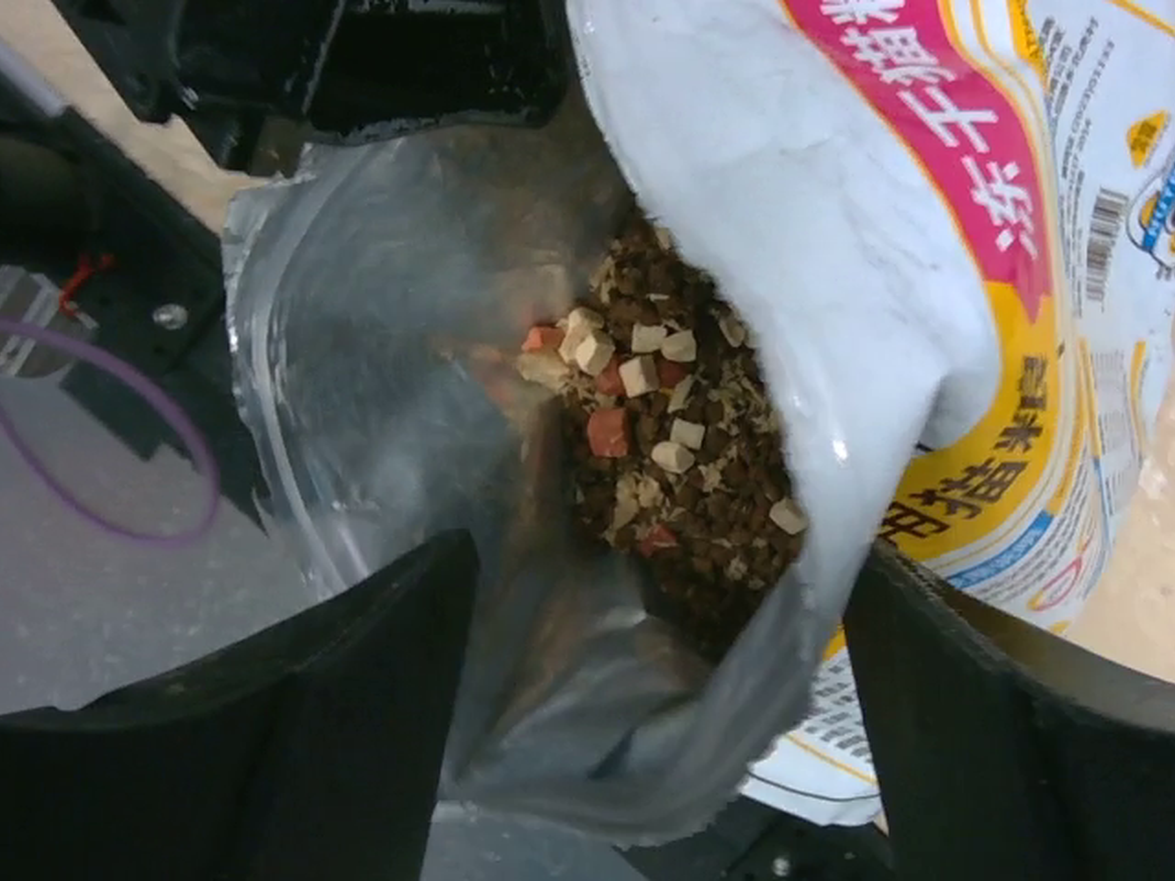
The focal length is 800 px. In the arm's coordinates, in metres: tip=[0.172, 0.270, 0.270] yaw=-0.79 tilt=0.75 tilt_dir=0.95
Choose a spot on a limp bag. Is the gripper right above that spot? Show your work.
Limp bag: pixel (935, 184)
Spot straight below the gripper: (731, 464)
Error right in the image ≈ 0.046 m
Error up in the image ≈ 0.070 m
Image right, in the arm's axes = (cos(yaw), sin(yaw)) = (cos(-0.79), sin(-0.79)) = (0.704, -0.710)
Image up, in the arm's axes = (-sin(yaw), cos(yaw)) = (0.710, 0.704)
Move = error right × image right + error up × image up = 0.046 × (0.704, -0.710) + 0.070 × (0.710, 0.704) = (0.082, 0.017) m
Target = tip + move = (0.172, 0.270) + (0.082, 0.017) = (0.254, 0.287) m
Length of the move = √(0.082² + 0.017²) = 0.084 m
Lined up (within 0.02 m)? 0.084 ≥ 0.02, so no
